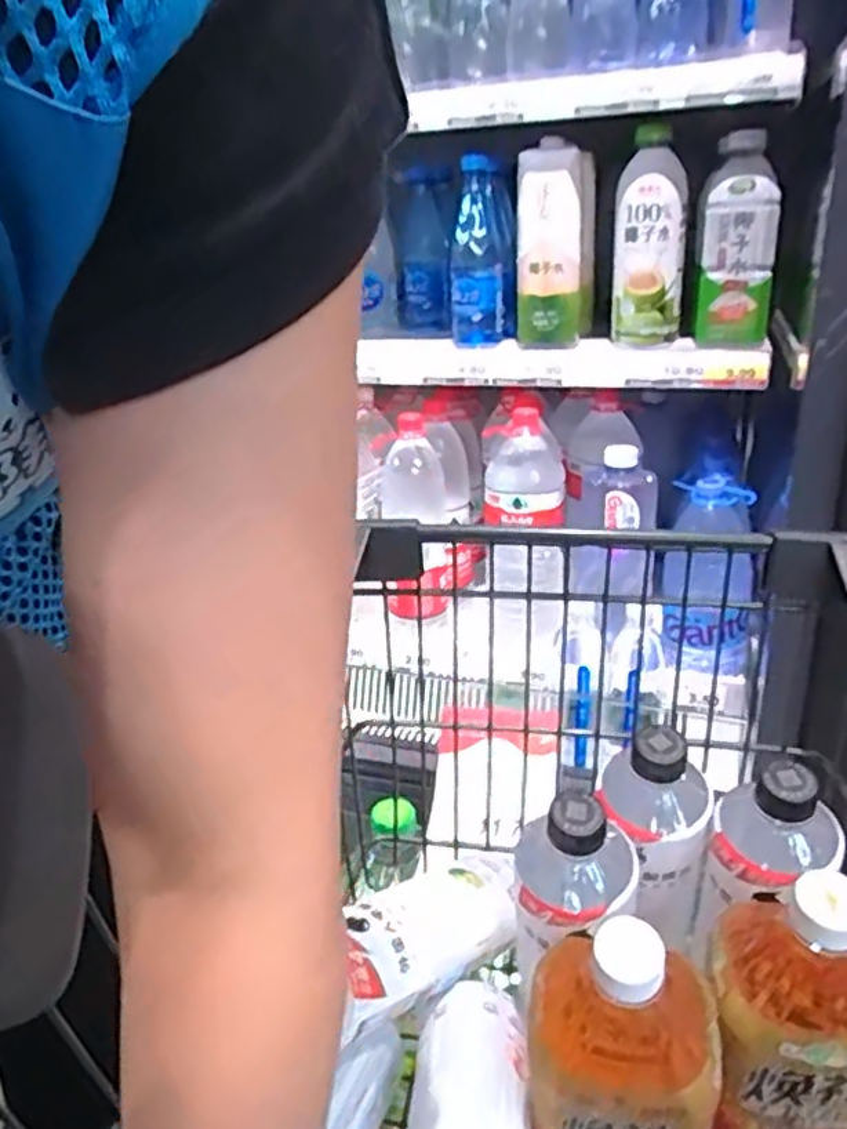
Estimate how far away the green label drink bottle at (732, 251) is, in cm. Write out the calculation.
Opposite edges: (746, 128), (728, 347)
True span ≈ 26.5 cm
Span in pixels = √((746 − 728)² + (347 − 128)²) = 220 px
Focal length ≈ 800 px
Depth = focal length × true span / span in pixels = 800 × 26.5 / 220 = 96.4 cm
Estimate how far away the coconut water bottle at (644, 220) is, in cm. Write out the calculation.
Opposite edges: (656, 122), (642, 346)
True span ≈ 28.1 cm
Span in pixels = √((656 − 642)² + (346 − 122)²) = 224 px
Depth = focal length × true span / span in pixels = 800 × 28.1 / 224 = 100.4 cm
